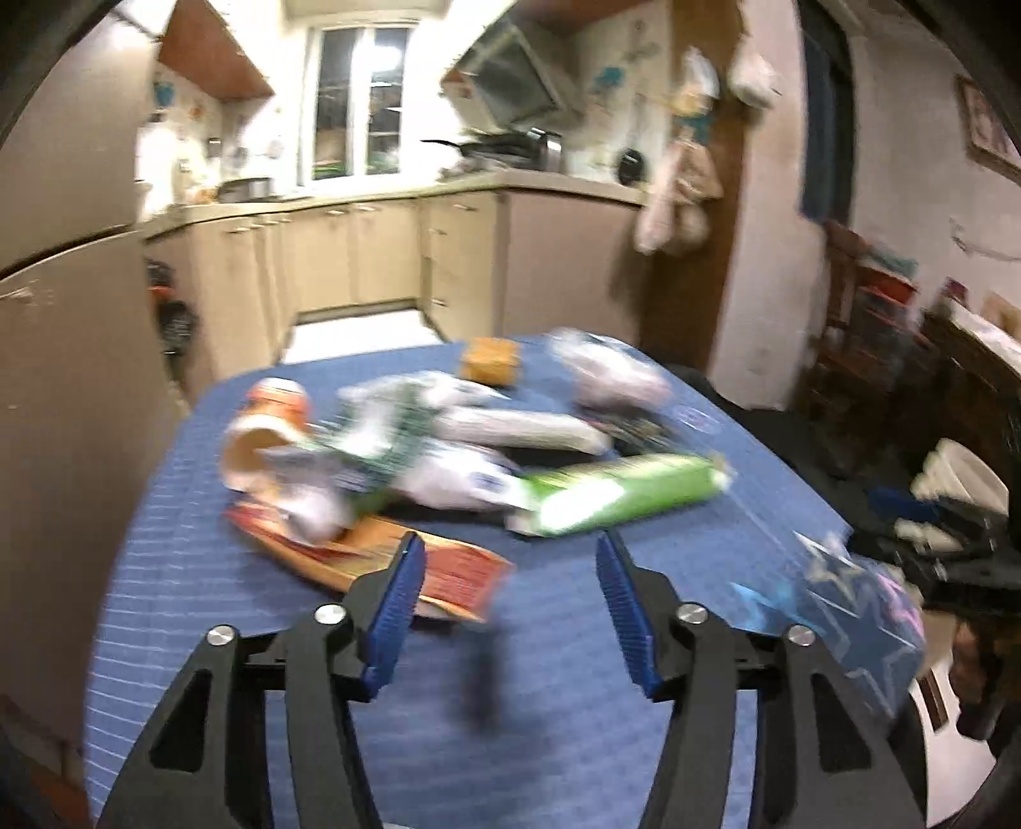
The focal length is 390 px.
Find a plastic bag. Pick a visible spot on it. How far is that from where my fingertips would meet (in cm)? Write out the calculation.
Where the fingertips would meet: pixel (509, 534), depth ≈ 13.1 cm
Plastic bag: pixel (611, 378), depth ≈ 33.9 cm
Forward = object depth - fingertip depth = 33.9 - 13.1 = 20.8 cm
Right of the fingertips ≈ 9.0 cm
Down from the fingertips ≈ -8.3 cm
Distance = sqrt(forward^2 + right^2 + down^2) = sqrt(20.8^2 + 9.0^2 + (-8.3)^2) = 24.1 cm
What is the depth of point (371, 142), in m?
2.11
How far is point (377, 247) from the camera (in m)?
2.10
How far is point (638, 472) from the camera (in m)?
0.25
